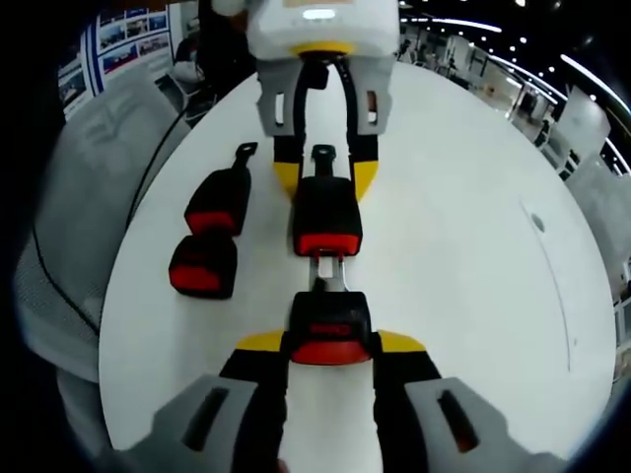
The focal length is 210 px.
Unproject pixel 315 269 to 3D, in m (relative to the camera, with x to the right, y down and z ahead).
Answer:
(-0.005, 0.020, 0.152)

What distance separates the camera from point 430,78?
0.74 metres

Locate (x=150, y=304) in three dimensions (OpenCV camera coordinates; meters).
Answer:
(-0.154, 0.055, 0.134)

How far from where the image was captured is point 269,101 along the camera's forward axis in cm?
11.7

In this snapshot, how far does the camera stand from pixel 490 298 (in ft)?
0.49

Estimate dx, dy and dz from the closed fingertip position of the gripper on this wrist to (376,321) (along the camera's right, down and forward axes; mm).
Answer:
(35, -4, 15)

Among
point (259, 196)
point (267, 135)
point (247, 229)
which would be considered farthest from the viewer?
point (259, 196)

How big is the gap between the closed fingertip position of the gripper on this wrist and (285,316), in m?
0.04

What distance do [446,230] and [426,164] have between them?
113mm

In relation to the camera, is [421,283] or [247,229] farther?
[247,229]

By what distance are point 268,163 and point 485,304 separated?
0.28 m

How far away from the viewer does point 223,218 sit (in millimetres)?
150

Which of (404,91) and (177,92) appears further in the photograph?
(177,92)

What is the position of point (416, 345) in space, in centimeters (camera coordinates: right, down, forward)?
(4.4, 4.9, 8.3)

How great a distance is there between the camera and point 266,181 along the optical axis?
8.35 inches

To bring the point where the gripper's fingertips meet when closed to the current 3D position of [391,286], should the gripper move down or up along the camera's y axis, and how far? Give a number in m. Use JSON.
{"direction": "up", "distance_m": 0.027}

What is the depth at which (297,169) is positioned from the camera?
15.7cm

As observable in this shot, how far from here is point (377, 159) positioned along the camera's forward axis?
148 millimetres

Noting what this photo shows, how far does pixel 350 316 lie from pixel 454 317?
0.324 ft

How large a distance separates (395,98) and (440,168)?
0.995ft

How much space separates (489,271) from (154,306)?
1.056ft

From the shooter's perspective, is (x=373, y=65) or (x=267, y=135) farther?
(x=267, y=135)

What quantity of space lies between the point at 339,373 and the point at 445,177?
0.26 metres

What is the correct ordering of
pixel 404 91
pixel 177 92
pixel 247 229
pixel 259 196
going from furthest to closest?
pixel 177 92, pixel 404 91, pixel 259 196, pixel 247 229

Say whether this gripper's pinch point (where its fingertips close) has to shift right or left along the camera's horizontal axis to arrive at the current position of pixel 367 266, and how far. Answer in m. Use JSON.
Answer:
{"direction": "right", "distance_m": 0.032}

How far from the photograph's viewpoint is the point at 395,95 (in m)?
0.42

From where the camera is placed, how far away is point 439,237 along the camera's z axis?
0.598 ft
